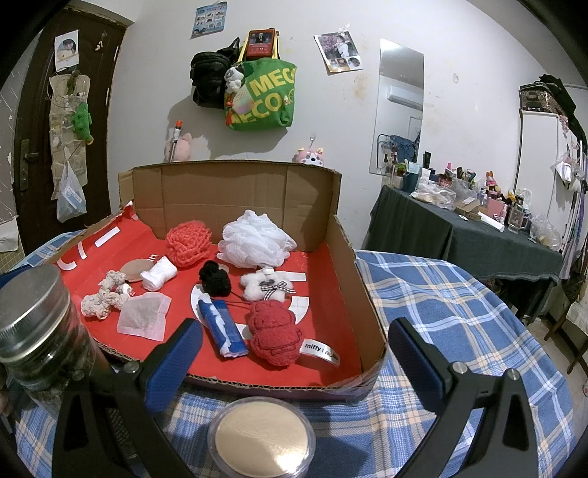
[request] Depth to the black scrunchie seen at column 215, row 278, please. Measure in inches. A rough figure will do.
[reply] approximately 9 inches
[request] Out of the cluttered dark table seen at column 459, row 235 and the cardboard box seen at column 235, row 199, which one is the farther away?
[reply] the cluttered dark table
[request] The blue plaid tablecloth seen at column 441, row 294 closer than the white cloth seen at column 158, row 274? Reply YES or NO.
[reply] NO
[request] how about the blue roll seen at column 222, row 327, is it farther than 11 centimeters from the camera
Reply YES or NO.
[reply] YES
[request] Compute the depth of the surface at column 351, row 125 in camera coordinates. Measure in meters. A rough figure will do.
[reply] approximately 1.03 meters
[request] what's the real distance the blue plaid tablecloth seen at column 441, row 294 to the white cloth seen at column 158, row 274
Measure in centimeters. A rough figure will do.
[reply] approximately 39 centimeters
